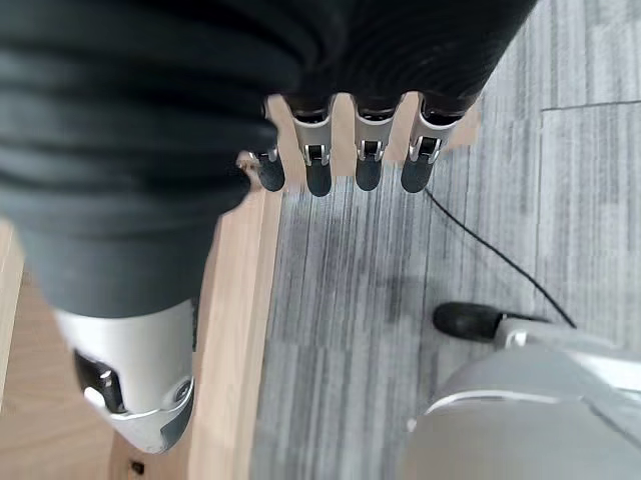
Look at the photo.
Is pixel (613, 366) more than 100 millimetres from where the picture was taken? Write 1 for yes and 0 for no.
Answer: 1
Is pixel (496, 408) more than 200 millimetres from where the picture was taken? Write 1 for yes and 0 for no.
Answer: 0
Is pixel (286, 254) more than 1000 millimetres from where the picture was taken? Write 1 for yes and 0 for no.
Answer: 0
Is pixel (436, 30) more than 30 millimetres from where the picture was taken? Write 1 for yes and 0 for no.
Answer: 1
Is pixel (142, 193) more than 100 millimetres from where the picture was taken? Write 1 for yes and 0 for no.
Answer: 0
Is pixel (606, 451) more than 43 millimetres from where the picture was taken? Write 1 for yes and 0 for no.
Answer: 1
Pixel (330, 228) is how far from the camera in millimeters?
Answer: 687 millimetres
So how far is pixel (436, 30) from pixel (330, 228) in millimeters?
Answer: 622 millimetres
